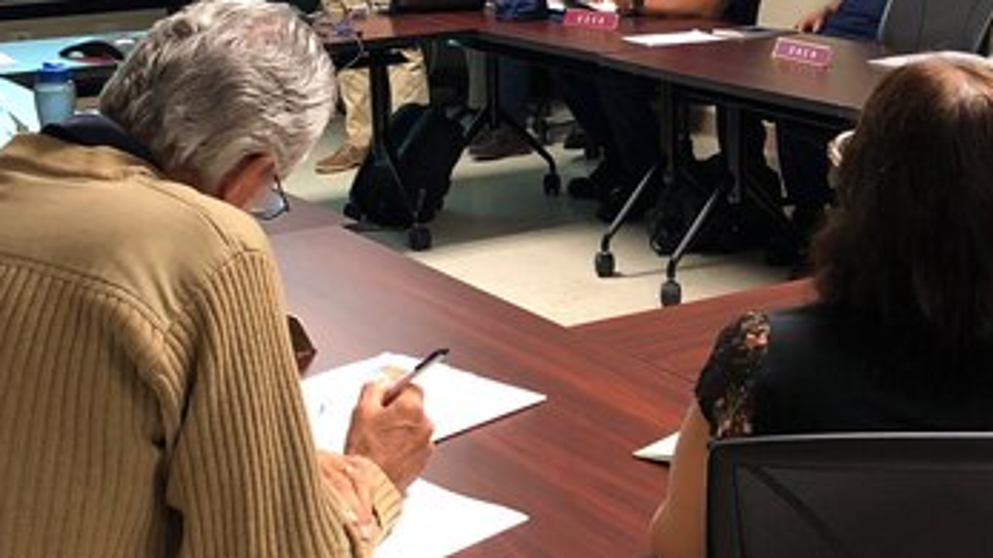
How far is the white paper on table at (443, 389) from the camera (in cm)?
204.5
